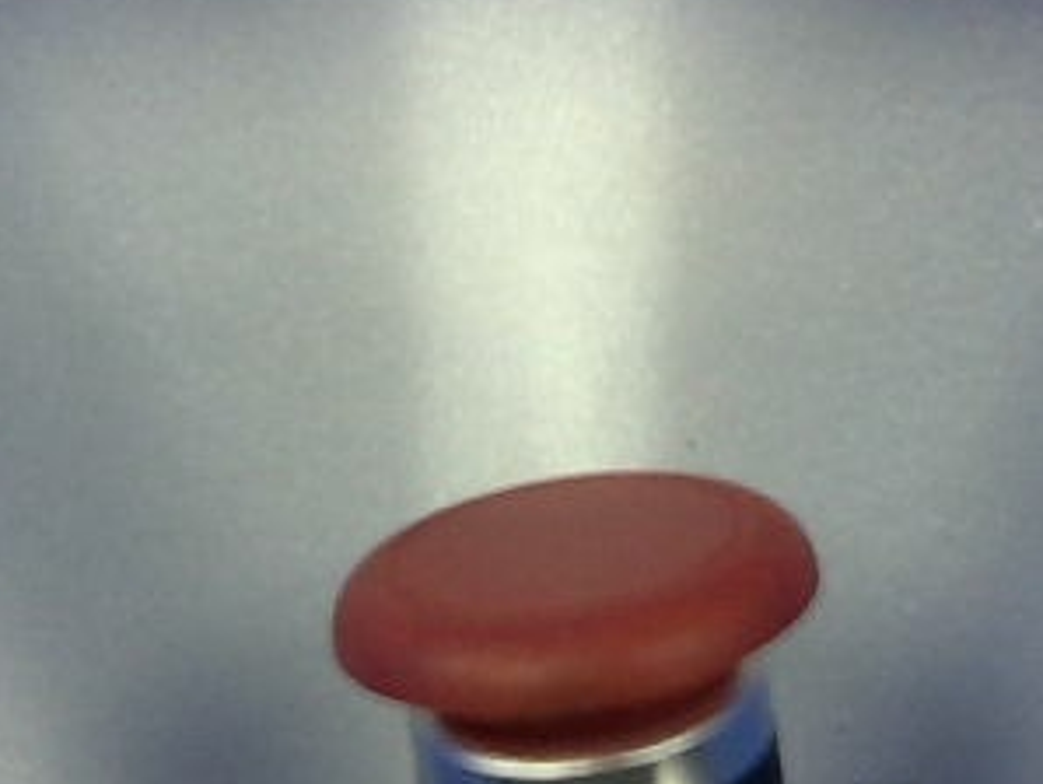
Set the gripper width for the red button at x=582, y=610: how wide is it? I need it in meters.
Best guess: 0.041 meters.
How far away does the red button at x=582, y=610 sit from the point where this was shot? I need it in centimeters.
It's about 13.2 centimeters away.
